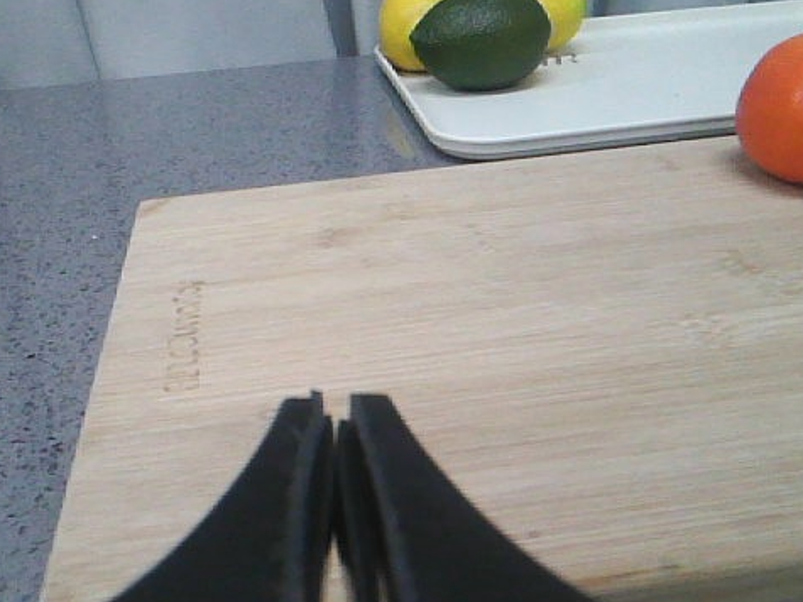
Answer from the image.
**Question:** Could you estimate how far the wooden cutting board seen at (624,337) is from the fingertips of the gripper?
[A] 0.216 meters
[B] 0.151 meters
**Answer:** B

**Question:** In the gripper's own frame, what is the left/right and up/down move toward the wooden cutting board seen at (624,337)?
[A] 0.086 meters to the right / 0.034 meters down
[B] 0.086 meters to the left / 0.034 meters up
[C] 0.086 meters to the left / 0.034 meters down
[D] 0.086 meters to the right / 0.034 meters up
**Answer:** A

